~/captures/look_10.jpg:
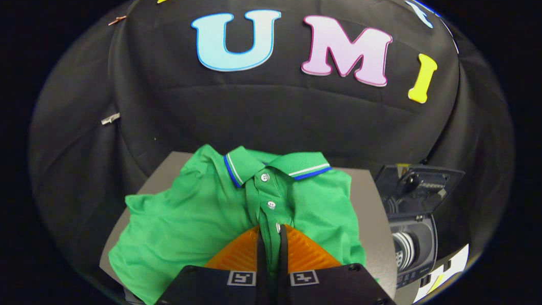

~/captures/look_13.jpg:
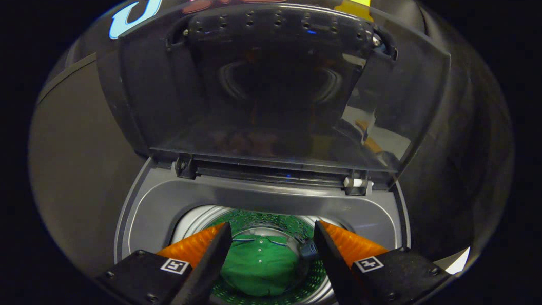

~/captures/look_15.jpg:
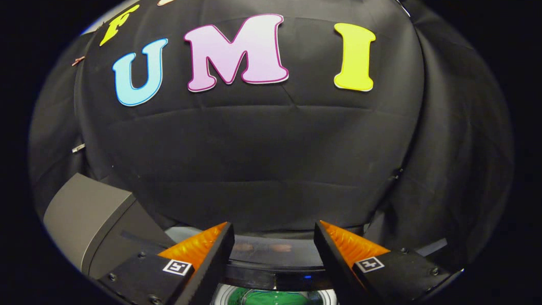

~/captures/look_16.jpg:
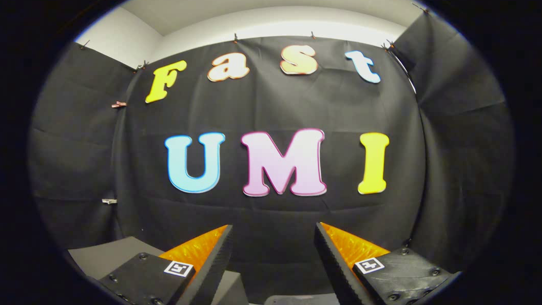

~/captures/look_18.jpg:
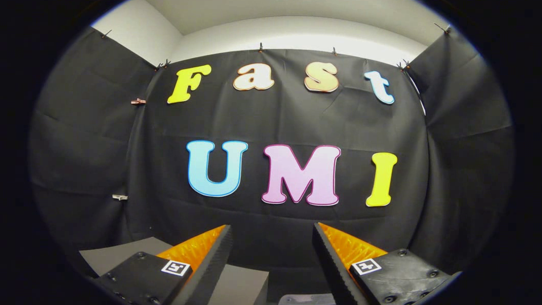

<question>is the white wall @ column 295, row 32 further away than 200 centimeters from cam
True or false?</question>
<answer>false</answer>
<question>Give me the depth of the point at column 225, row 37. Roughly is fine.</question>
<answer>about 95 centimeters</answer>
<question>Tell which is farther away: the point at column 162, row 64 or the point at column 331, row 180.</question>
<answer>the point at column 162, row 64</answer>
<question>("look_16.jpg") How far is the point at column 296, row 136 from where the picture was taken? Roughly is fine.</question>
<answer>about 67 centimeters</answer>
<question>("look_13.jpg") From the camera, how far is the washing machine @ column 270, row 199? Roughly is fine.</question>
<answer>about 23 centimeters</answer>
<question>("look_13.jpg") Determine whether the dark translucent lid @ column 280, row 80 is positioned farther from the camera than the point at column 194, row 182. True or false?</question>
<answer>false</answer>
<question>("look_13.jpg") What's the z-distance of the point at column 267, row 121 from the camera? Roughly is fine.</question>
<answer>about 19 centimeters</answer>
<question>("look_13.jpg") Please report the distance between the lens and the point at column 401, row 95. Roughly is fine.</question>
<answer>about 13 centimeters</answer>
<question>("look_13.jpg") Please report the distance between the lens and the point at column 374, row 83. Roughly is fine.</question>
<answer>about 13 centimeters</answer>
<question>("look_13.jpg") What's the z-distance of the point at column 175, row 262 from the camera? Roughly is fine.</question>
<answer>about 6 centimeters</answer>
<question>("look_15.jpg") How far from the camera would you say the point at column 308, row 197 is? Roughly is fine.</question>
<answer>about 69 centimeters</answer>
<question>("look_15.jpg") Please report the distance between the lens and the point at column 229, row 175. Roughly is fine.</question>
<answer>about 64 centimeters</answer>
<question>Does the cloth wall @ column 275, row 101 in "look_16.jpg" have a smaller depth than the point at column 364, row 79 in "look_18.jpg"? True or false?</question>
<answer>true</answer>
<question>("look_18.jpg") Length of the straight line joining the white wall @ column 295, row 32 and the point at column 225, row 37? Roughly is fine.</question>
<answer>about 55 centimeters</answer>
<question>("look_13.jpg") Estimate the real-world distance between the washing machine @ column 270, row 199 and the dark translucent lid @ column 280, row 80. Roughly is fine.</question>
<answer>about 18 centimeters</answer>
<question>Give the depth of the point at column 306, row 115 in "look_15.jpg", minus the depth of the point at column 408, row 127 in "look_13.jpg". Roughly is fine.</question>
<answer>37 centimeters</answer>
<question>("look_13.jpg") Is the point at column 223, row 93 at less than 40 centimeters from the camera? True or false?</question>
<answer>true</answer>
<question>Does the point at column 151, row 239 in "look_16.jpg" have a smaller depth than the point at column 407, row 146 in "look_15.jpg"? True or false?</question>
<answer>false</answer>
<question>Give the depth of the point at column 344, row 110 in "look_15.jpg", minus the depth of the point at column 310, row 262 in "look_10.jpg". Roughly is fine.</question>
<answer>44 centimeters</answer>
